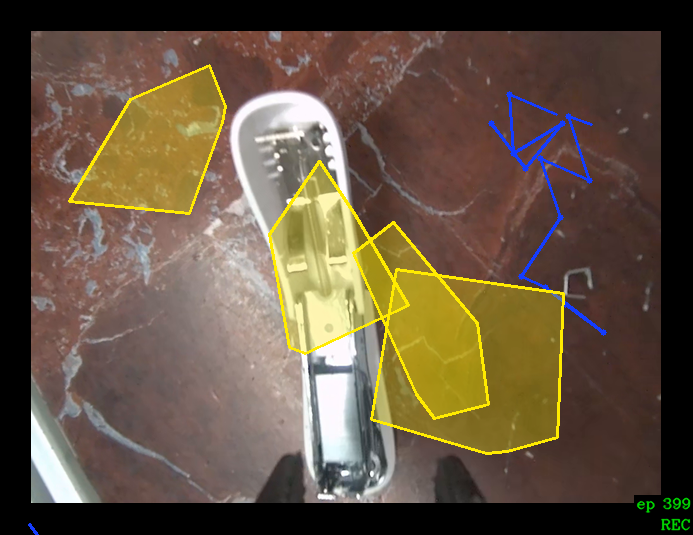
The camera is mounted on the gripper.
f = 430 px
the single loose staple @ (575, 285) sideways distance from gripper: 7 centimetres to the right.
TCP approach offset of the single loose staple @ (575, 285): 5 centimetres.
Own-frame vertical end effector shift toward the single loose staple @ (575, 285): Up.
